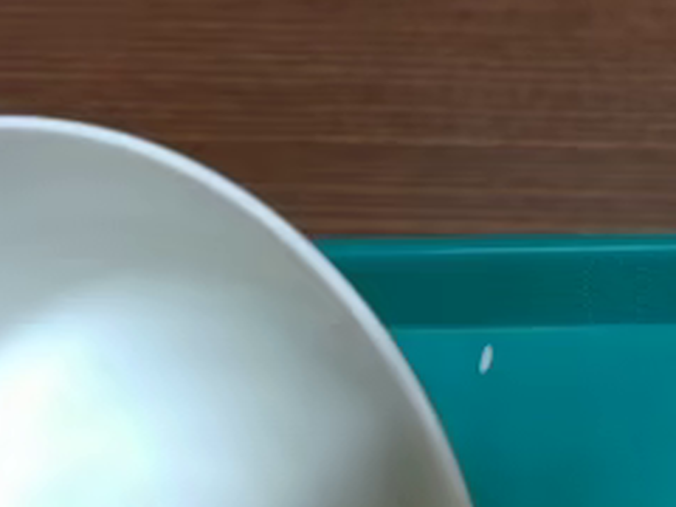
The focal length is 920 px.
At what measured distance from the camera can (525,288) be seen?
0.189m

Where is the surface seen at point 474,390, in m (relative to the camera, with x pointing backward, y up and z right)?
(-0.188, -0.028, 0.029)

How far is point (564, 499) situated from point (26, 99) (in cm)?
16.4

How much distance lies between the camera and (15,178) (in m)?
0.119

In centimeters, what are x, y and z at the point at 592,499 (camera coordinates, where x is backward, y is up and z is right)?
(-17.3, -4.9, 5.0)

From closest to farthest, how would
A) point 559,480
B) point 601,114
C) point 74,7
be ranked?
point 559,480 → point 601,114 → point 74,7

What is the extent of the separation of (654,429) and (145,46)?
16.0cm

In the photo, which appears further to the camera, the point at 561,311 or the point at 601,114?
the point at 601,114

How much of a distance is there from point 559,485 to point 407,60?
0.115 m

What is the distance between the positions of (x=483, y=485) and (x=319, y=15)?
0.132m

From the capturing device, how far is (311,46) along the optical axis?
24.1cm

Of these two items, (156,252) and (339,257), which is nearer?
(156,252)

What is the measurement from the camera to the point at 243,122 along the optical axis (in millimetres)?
233

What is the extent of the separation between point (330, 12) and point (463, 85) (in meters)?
0.042

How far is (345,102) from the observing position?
0.759ft

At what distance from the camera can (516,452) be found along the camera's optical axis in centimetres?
18.0

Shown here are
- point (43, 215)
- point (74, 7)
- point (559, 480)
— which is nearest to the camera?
point (43, 215)

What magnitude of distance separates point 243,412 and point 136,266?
2.4 cm

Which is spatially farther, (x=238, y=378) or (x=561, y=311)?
(x=561, y=311)

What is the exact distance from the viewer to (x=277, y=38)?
0.244 m

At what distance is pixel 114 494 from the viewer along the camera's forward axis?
131 millimetres

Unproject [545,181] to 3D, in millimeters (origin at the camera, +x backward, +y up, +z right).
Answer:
(-212, 17, 49)

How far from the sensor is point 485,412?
0.608 ft
